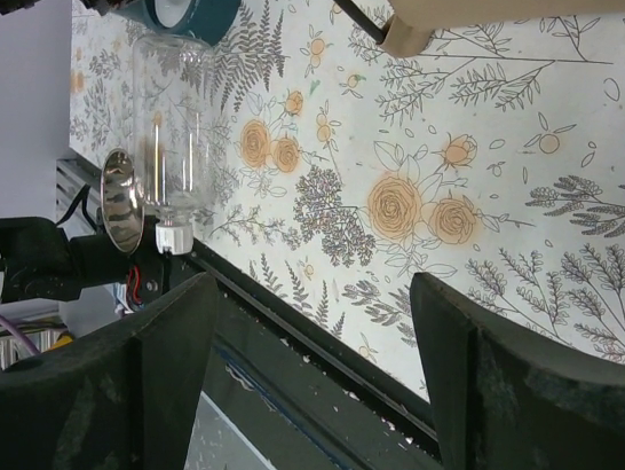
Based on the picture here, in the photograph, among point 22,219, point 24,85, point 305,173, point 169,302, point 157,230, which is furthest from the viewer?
point 24,85

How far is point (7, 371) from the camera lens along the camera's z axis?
0.07 meters

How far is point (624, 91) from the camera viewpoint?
0.623 ft

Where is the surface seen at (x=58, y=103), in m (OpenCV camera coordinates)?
(-0.410, -0.212, 0.718)

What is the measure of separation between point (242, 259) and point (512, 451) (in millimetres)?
345

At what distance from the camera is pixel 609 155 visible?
0.20 meters

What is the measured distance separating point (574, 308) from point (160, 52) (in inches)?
17.58

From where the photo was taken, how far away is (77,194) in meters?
0.67

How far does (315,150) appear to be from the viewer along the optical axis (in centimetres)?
32.5

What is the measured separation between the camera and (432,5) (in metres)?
0.20

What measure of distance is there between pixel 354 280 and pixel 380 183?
2.77 inches

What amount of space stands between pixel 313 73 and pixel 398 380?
0.22m

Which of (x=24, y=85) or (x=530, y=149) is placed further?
(x=24, y=85)

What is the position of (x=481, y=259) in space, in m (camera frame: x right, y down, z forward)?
(0.093, 0.013, 0.245)

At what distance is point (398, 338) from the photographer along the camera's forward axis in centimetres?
29.0

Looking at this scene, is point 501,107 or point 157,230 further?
point 157,230

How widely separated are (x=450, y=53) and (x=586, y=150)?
9.0 cm

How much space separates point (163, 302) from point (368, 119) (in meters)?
0.21

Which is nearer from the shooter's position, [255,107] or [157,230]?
[255,107]

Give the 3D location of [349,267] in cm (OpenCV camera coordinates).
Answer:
(2.6, 2.3, 31.4)

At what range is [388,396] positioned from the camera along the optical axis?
30.4cm

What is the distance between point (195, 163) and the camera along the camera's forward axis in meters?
0.44

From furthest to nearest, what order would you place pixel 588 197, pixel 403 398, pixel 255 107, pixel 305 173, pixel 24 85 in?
pixel 24 85 → pixel 255 107 → pixel 305 173 → pixel 403 398 → pixel 588 197
